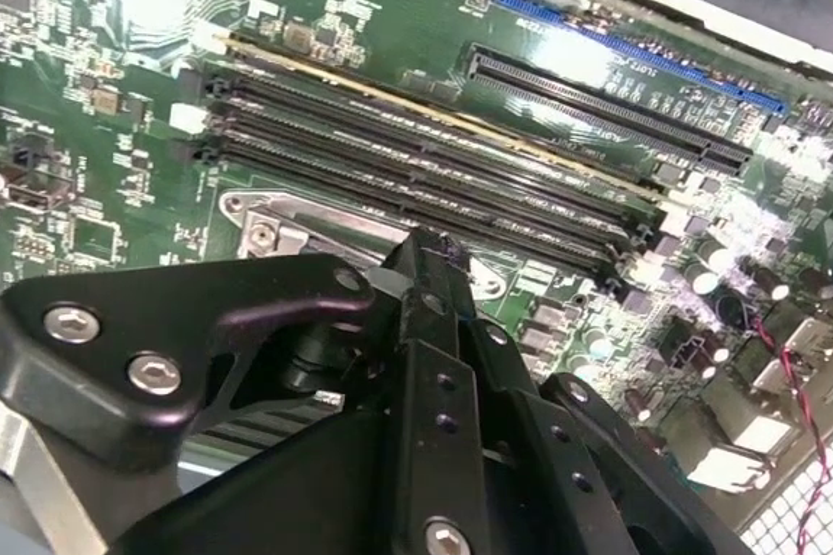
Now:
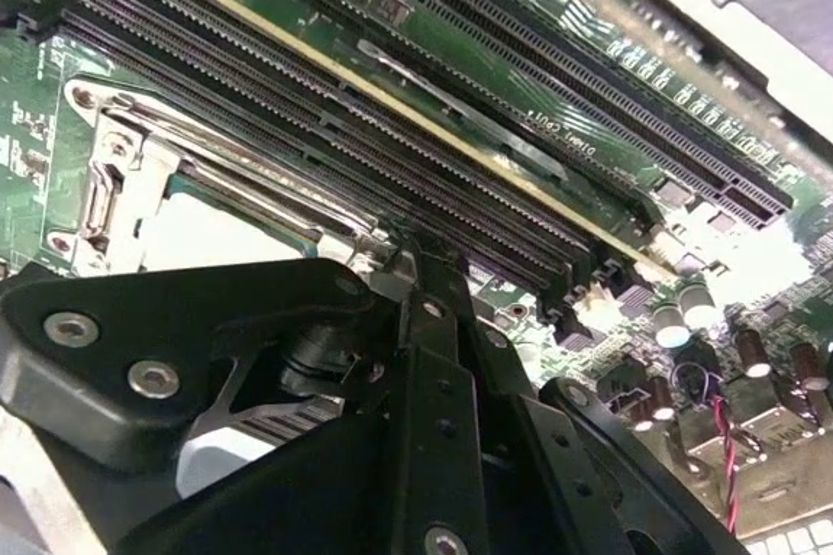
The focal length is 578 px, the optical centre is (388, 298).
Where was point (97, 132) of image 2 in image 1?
[245, 226]
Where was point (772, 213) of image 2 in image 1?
[741, 162]
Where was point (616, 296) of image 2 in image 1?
[654, 249]
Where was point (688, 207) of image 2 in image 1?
[682, 181]
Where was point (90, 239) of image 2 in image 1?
hidden
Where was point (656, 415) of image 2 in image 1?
[716, 358]
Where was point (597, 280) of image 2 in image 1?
[635, 248]
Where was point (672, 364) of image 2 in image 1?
[713, 308]
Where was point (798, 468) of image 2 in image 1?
out of view
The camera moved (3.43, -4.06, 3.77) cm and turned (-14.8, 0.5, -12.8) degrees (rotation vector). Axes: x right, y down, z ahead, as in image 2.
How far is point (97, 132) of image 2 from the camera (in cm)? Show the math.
Match in image 1: (245, 226)
Lens distortion: small
Without the rotation = (245, 226) rotated by (14.8, -0.5, 12.8) degrees = (267, 32)
Parallax in x = 267 − 97 = 170 px
Pixels from centre = 267 − 388 = -121 px
Depth = (focal length × move right − pixels from centre × move ahead) / parallax = (578 × 3.43 − (-121) × 3.77) / 170 = (1982.54 − (-456.17)) / 170 = 2438.71 / 170 = 14.3 cm
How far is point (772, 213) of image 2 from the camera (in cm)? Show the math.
Match in image 1: (741, 162)
Lens distortion: small
Without the rotation = (741, 162) rotated by (14.8, -0.5, 12.8) degrees = (803, 85)
Parallax in y = 85 − 213 = -128 px
Pixels from centre = 85 − 298 = -213 px
Depth = (focal length × move down − pixels from centre × move ahead) / parallax = (578 × (-4.06) − (-213) × 3.77) / (-128) = (-2346.68 − (-803.01)) / (-128) = -1543.67 / (-128) = 12.1 cm
